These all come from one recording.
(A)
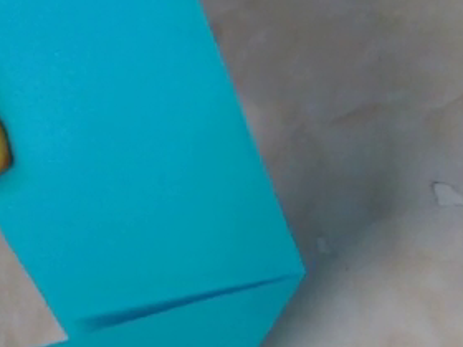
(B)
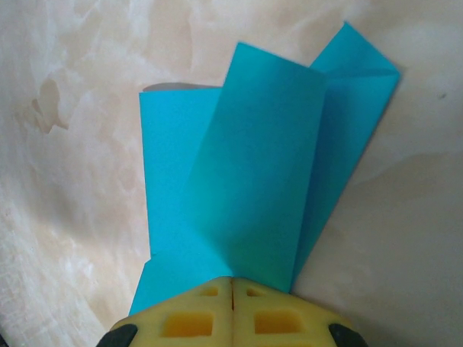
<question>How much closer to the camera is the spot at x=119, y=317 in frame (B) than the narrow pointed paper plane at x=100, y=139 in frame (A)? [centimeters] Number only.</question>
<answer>2.4</answer>
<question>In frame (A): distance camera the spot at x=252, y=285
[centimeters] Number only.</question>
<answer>17.9</answer>
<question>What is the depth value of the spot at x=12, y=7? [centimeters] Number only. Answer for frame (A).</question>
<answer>16.9</answer>
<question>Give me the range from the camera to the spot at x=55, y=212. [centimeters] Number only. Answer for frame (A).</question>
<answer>19.2</answer>
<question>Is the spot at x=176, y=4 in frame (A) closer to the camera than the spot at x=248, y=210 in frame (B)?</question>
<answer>no</answer>
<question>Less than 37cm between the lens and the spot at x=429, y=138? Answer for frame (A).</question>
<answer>yes</answer>
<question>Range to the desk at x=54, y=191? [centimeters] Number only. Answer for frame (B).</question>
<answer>17.7</answer>
